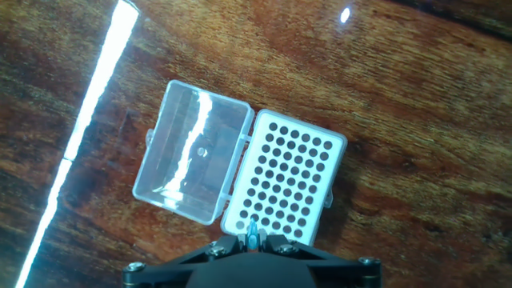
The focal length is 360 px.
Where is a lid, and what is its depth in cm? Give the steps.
Pixel: (184, 181)
Opposite edges: (173, 211), (212, 92)
Apparent size = sqrt((212 - 173)**2 + (211 - 92)**2) = 125 px
Physical size ~ 12.9 cm
Depth = focal length * physical size / apparent size = 360 * 12.9 / 125 = 37.2 cm
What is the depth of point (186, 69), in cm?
39.0
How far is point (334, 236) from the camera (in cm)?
38.4
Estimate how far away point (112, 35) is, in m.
0.39
